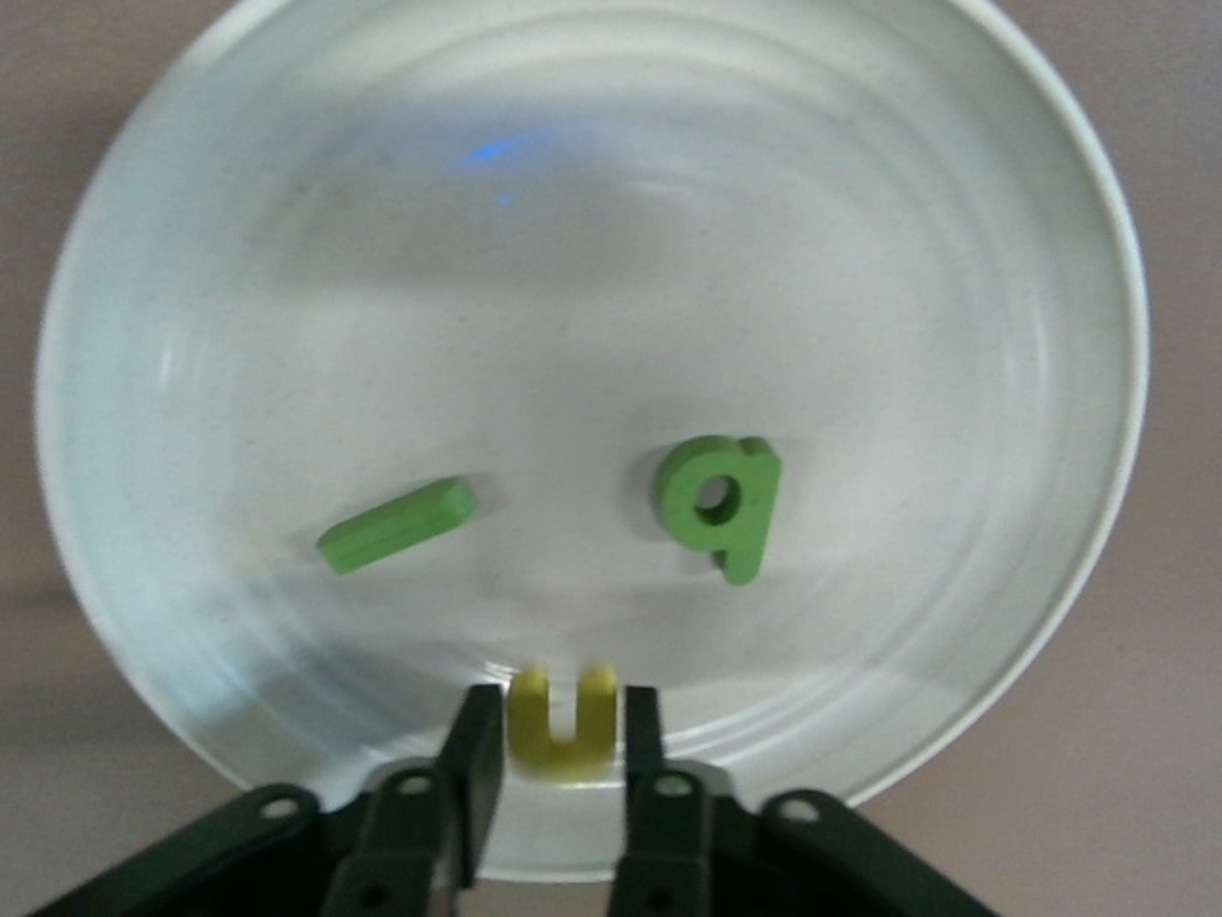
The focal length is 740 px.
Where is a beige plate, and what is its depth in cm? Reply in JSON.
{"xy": [1070, 285], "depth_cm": 13.4}
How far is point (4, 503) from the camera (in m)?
0.149
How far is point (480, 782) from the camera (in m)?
0.134
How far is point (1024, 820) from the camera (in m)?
0.231
